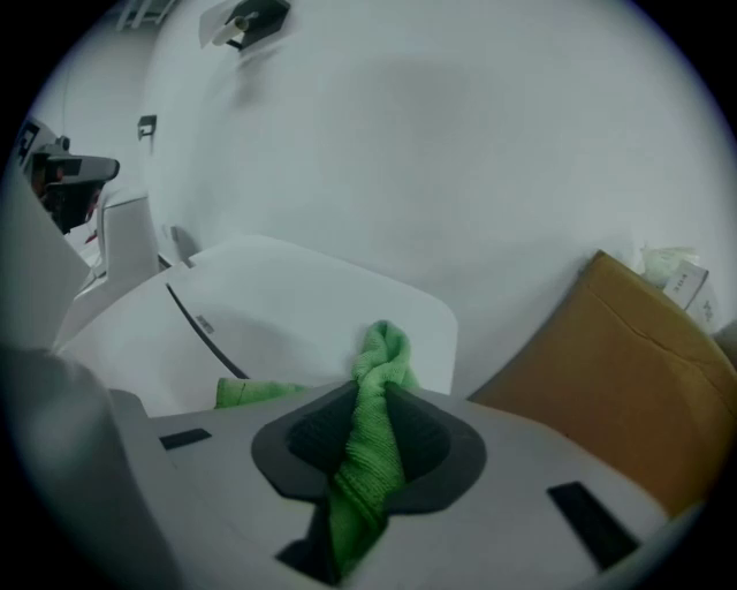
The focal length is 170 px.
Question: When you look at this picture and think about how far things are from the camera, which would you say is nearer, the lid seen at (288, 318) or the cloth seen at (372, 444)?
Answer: cloth

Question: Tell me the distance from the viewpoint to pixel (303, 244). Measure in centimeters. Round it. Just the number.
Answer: 39

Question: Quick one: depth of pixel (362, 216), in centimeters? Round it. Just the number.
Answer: 30

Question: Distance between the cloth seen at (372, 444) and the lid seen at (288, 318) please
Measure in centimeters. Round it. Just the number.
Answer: 12

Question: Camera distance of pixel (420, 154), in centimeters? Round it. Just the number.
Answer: 22

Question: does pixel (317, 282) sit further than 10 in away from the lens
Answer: no

